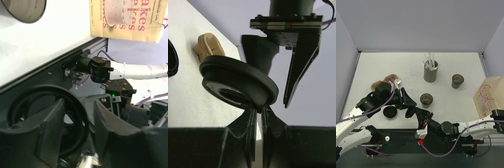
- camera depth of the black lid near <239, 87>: 4.6 in
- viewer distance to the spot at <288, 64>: 32.9 in
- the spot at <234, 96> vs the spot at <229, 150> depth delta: 5.1 in
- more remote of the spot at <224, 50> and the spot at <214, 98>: the spot at <224, 50>
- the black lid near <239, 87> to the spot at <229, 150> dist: 3.3 in
